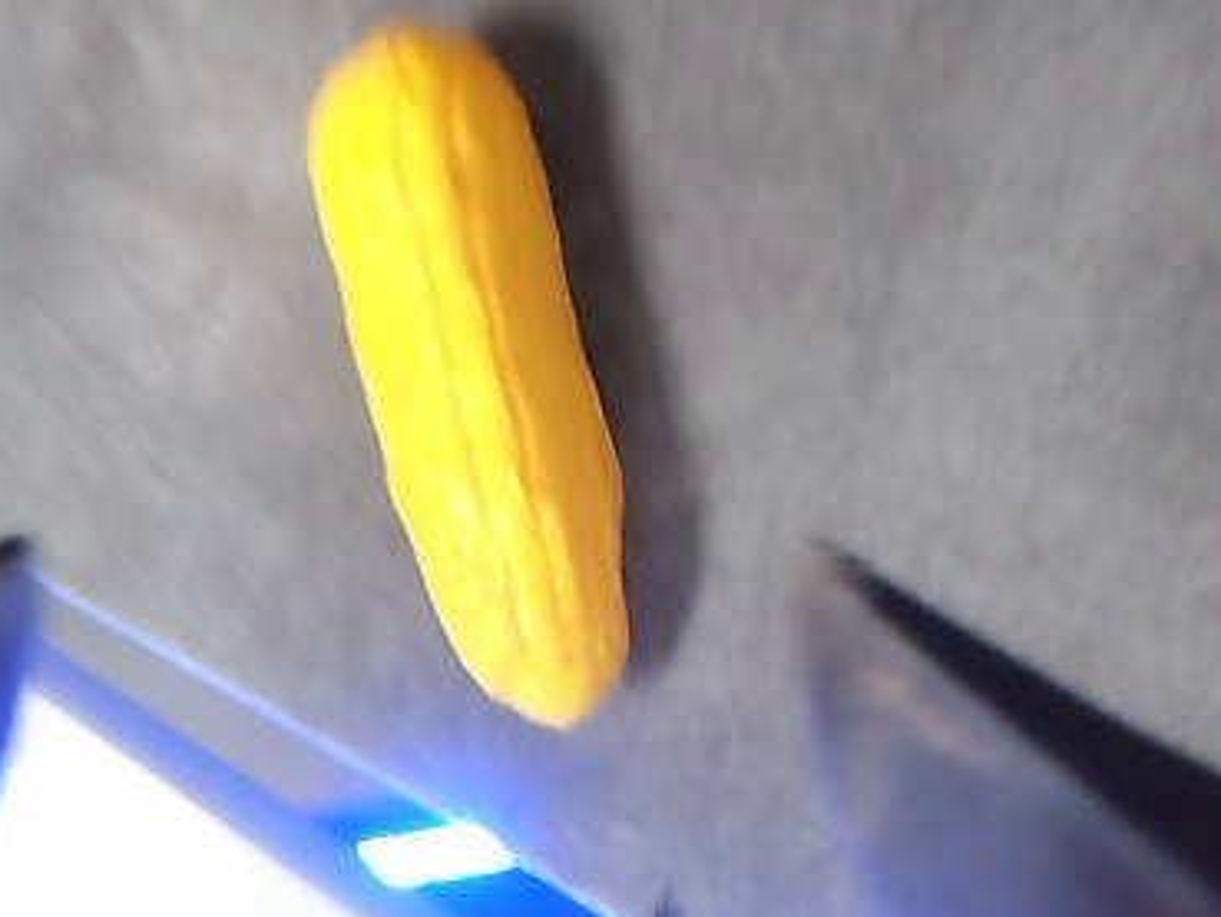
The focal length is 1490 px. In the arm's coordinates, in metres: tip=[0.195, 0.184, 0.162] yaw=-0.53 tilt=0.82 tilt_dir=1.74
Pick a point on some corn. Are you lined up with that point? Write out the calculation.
Corn: pixel (468, 369)
Where the gripper would land if lowered straight down: (451, 644)
Error right in the picture ≈ -0.075 m
Error up in the picture ≈ 0.047 m
Picture right, in the arm's axes = (cos(yaw), sin(yaw)) = (cos(-0.53), sin(-0.53)) = (0.863, -0.506)
Picture up, in the arm's axes = (-sin(yaw), cos(yaw)) = (0.506, 0.863)
Move = error right × picture right + error up × picture up = -0.075 × (0.863, -0.506) + 0.047 × (0.506, 0.863) = (-0.041, 0.079) m
Goal = tip + move = (0.195, 0.184) + (-0.041, 0.079) = (0.154, 0.263) m
Length of the move = √((-0.041)² + 0.079²) = 0.089 m
Lined up (within 0.02 m)? 0.089 ≥ 0.02, so no
